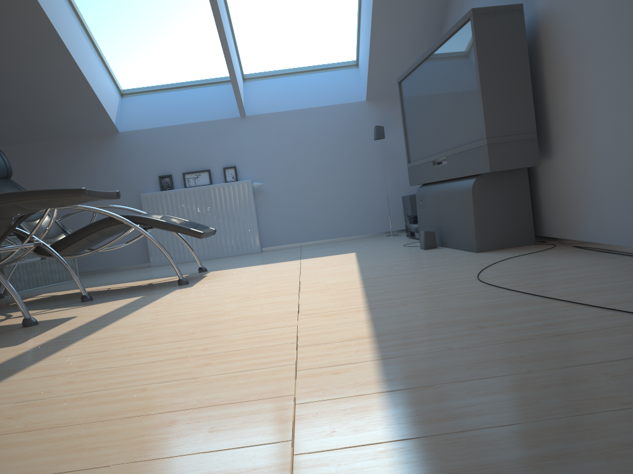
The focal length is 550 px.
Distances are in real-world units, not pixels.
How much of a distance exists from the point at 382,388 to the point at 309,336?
2.04ft

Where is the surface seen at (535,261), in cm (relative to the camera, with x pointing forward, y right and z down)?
(282, 113, 13)

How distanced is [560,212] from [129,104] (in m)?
4.76

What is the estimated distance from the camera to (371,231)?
6102 mm

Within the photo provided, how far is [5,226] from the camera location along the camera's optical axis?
332cm

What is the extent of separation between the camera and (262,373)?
4.86 ft

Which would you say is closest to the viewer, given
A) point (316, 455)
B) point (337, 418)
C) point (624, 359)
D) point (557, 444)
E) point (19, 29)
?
point (557, 444)

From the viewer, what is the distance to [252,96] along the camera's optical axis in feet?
20.1

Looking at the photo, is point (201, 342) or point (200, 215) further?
point (200, 215)

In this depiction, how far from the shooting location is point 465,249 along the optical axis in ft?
12.0

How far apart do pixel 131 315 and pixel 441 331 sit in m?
1.73

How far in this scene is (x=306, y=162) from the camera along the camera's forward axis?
6.04m

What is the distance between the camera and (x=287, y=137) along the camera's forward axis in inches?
237

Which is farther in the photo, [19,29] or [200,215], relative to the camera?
[200,215]

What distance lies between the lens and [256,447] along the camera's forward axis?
102cm

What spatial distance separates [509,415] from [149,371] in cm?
107

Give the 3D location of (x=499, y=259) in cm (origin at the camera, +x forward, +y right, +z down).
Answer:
(306, 102, 13)

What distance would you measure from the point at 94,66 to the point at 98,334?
13.0ft

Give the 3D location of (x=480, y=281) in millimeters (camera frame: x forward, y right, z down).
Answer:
(2442, 731, 197)

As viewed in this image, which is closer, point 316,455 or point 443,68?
point 316,455

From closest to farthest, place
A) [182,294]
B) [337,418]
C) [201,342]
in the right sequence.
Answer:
1. [337,418]
2. [201,342]
3. [182,294]

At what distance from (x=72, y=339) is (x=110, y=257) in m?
3.92

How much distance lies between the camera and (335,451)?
0.96 m
